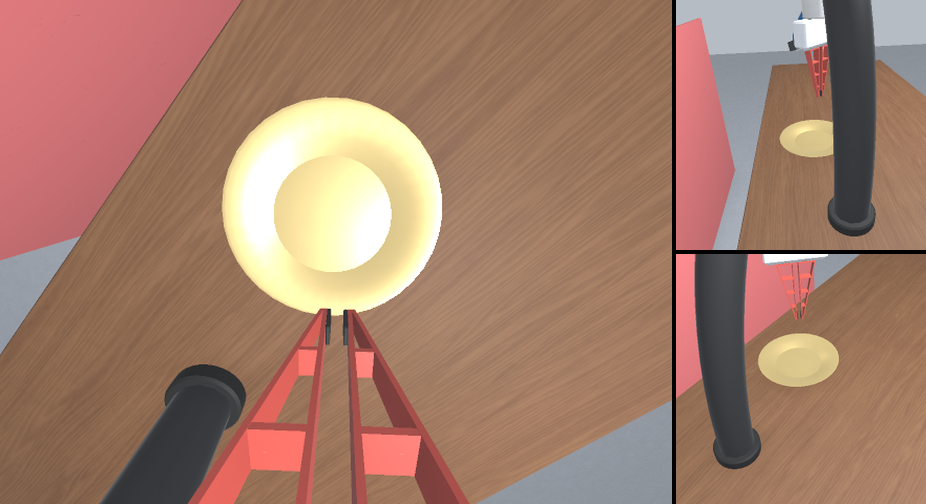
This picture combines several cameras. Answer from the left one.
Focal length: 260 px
Quick one: depth of the plate located at (x=332, y=206) in m? A rough figure will do. Format: JSON Answer: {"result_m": 0.25}
How far is pixel (x=666, y=328) from me, looking through this camera in m? A rough figure will do. Format: JSON Answer: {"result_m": 0.29}
Please tell me whether pixel (x=62, y=296) or pixel (x=465, y=408) is farther from the camera. Format: JSON Answer: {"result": "pixel (x=465, y=408)"}
